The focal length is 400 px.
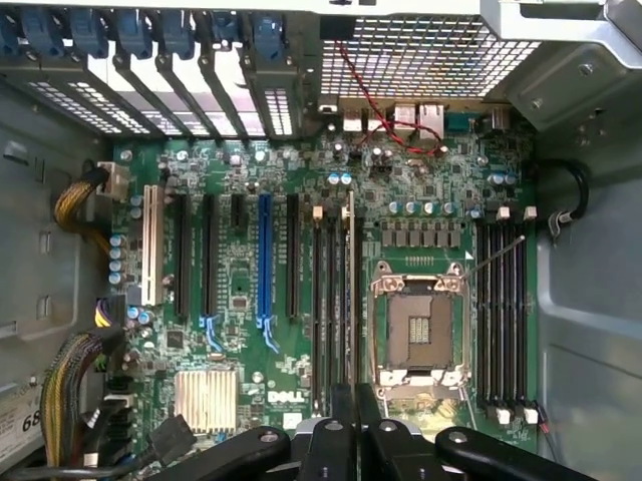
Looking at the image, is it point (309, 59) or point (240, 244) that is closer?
point (309, 59)

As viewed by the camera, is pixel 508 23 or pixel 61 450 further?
pixel 61 450

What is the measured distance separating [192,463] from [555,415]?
11.36 inches

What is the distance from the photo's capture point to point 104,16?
173 millimetres

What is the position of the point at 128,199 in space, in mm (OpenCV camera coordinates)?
(-143, -34, 295)

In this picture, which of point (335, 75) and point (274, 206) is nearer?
point (335, 75)

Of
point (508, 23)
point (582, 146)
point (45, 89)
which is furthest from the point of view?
point (582, 146)

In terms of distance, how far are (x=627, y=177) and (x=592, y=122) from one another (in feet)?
0.124

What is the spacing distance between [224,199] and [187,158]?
42 mm

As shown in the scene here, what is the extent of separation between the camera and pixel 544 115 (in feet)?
0.792

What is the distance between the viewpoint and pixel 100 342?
0.223m

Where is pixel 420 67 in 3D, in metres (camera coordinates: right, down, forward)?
(0.058, -0.102, 0.226)

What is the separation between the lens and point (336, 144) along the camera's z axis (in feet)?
0.947

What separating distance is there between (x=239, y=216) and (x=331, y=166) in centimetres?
7.9

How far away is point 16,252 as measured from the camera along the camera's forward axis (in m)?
0.209

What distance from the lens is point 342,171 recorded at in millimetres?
301

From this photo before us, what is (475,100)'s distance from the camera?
27.0 centimetres

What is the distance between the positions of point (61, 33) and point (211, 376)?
0.739 feet

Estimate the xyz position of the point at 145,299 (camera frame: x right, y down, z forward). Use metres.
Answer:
(-0.124, 0.038, 0.279)

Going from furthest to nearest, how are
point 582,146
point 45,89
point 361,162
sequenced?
point 361,162
point 582,146
point 45,89

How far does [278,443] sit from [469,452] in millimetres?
42

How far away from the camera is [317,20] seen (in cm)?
17.3

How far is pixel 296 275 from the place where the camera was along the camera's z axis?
291 millimetres
